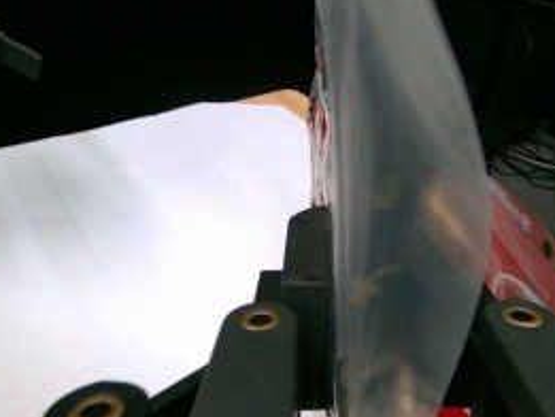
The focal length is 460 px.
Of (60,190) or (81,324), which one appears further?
(60,190)

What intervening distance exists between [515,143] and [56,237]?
1961mm

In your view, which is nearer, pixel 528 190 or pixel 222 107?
pixel 222 107

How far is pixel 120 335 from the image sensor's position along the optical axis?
0.401 metres

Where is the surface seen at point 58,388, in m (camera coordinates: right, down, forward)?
(-0.165, 0.136, 0.364)

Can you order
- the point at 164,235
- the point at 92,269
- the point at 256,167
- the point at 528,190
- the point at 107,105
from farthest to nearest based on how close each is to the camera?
1. the point at 528,190
2. the point at 107,105
3. the point at 256,167
4. the point at 164,235
5. the point at 92,269

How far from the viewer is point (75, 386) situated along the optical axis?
364 mm

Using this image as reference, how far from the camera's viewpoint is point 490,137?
1.740 metres

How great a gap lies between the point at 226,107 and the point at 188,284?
36.2 cm

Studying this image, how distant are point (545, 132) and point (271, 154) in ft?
6.252

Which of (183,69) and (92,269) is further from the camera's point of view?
(183,69)

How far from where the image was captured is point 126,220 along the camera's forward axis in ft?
1.689

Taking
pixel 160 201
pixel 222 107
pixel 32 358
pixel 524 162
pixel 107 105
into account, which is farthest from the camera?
pixel 524 162

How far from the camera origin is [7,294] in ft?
1.424

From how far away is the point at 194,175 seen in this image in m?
0.583

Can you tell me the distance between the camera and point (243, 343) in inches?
2.77

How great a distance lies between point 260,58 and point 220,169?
1.071m

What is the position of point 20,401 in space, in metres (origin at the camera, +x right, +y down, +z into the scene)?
(-0.189, 0.142, 0.356)

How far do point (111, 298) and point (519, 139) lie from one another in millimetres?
1998

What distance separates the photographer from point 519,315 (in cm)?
7.3

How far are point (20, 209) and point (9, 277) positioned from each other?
0.104 meters

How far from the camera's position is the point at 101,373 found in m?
0.373

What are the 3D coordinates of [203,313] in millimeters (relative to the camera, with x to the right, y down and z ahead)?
(-65, 94, 418)
